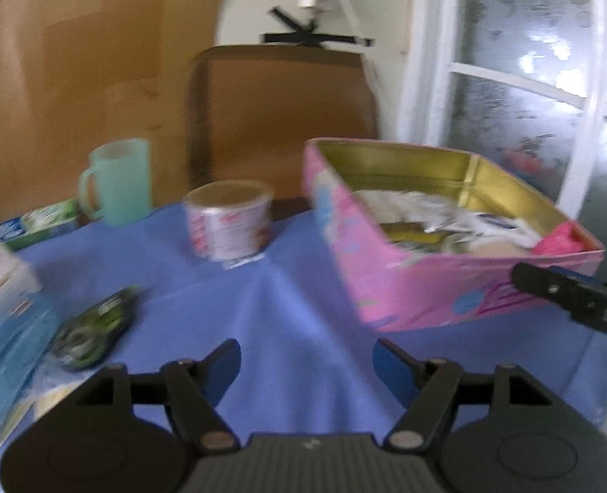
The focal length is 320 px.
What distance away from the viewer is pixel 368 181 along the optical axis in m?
0.474

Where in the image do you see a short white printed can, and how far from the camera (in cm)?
[229,221], 27.6 cm

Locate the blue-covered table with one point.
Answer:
(287, 302)

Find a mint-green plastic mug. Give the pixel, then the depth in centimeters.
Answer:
[118,182], 34.4 centimeters

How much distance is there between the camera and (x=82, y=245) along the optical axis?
1.042 ft

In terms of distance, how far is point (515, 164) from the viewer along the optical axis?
0.489 metres

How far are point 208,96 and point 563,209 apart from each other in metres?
0.575

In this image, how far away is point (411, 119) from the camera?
2.077 feet

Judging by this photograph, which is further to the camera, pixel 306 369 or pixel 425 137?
pixel 425 137

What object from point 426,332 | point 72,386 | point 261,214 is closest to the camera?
point 72,386

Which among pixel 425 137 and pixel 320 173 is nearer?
pixel 320 173

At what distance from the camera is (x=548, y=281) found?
0.473 feet

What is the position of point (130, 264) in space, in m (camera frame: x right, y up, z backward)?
(-0.173, -0.016, -0.284)

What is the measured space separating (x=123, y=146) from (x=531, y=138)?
0.654 metres

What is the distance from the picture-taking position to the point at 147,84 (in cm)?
38.2

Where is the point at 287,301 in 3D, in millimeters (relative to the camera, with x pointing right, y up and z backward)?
(-12, -42, -240)

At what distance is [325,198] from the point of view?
0.328m

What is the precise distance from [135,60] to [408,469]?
1.671 ft

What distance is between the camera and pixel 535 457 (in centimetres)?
4.0

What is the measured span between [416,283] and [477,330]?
8.5 cm
